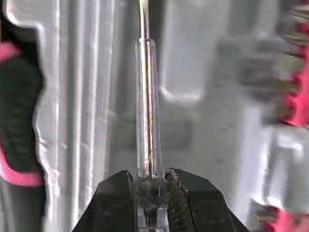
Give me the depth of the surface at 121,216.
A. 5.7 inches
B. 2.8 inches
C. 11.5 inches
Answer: B
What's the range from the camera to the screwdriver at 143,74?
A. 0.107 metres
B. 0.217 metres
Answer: A
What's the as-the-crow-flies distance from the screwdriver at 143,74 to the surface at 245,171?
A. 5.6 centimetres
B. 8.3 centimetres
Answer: A
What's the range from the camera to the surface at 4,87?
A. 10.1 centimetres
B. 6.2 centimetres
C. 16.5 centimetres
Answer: A
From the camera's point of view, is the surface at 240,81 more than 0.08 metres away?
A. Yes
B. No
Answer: A
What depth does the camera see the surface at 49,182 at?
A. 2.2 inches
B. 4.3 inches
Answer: B
